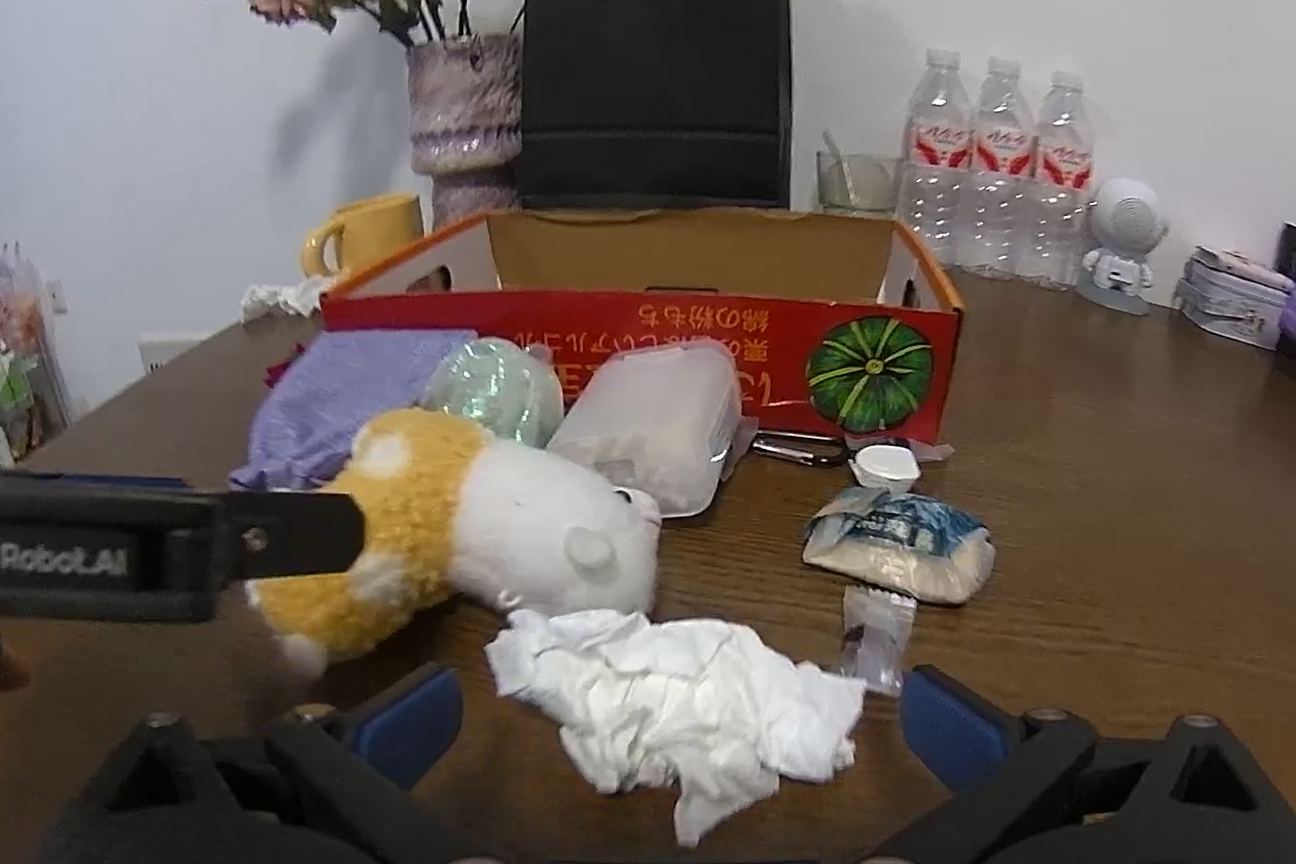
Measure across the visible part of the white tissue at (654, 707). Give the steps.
Actual size ≈ 9.0 cm
Opposite edges: (498, 635), (811, 781)
Size in pixels = √((811 − 498)² + (781 − 635)²) = 345 px
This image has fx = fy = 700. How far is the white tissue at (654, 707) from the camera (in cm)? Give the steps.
Depth = focal length × actual size / size in pixels = 700 × 9.0 / 345 = 18.3 cm
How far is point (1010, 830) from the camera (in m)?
0.063
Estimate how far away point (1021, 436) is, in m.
0.347
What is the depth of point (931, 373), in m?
0.308
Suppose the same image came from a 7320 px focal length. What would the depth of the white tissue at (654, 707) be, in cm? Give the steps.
Depth = focal length × actual size / size in pixels = 7320 × 9.0 / 345 = 191.0 cm
